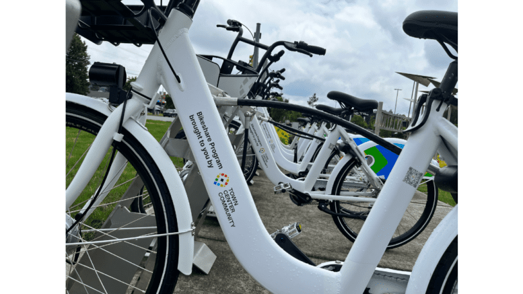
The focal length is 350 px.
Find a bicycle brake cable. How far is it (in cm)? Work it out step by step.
Position in the image: (114, 152)
Opposite edges: (66, 234), (131, 87)
Size in pixels = sqrt((131 - 66)^2 + (234 - 87)^2) = 161 px
True size: about 42.1 cm
Distance from the camera = focal length * true size / size in pixels = 350 * 42.1 / 161 = 91.5 cm
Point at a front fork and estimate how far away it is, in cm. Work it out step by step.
Position in the image: (101, 149)
Opposite edges: (65, 209), (136, 95)
Size in pixels = sqrt((136 - 65)^2 + (209 - 95)^2) = 134 px
True size: about 34.0 cm
Distance from the camera = focal length * true size / size in pixels = 350 * 34.0 / 134 = 88.8 cm
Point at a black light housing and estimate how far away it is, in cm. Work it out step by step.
Position in the image: (110, 79)
Opposite edges: (95, 62), (124, 99)
Size in pixels = sqrt((124 - 95)^2 + (99 - 62)^2) = 47 px
True size: about 12.6 cm
Distance from the camera = focal length * true size / size in pixels = 350 * 12.6 / 47 = 93.8 cm
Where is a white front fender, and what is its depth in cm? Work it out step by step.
Position in the image: (167, 177)
Opposite edges: (83, 95), (192, 269)
Size in pixels = sqrt((192 - 83)^2 + (269 - 95)^2) = 205 px
True size: about 52.4 cm
Distance from the camera = focal length * true size / size in pixels = 350 * 52.4 / 205 = 89.5 cm
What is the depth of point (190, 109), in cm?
91.6
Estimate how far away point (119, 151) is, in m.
0.921
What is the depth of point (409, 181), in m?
0.846
